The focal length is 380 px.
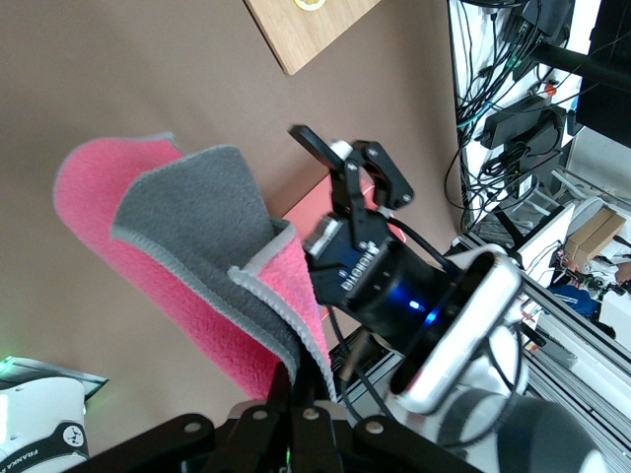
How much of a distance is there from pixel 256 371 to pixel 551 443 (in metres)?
0.192

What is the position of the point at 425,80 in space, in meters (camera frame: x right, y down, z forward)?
(0.212, -0.318, 0.754)

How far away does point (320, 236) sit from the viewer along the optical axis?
265 mm

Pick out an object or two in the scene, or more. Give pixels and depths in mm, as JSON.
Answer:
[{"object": "cloth", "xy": [188, 265], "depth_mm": 141}]

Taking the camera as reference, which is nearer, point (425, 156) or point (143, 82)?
point (143, 82)

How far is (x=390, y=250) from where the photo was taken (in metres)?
0.276

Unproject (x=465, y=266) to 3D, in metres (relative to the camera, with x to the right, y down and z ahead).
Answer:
(0.108, 0.019, 0.278)

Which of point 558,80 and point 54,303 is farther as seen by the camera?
point 558,80

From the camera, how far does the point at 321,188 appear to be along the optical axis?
0.749 m

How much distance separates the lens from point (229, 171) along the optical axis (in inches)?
6.32

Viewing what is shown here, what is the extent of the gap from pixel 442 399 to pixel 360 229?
0.124 metres

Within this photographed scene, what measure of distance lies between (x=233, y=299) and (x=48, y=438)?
0.686m

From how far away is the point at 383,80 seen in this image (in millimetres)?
693

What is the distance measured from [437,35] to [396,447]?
0.765 m

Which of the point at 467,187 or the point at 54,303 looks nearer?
the point at 54,303

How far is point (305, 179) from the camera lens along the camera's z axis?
0.735 meters

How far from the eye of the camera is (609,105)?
3.136 feet

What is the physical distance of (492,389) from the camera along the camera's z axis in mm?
267
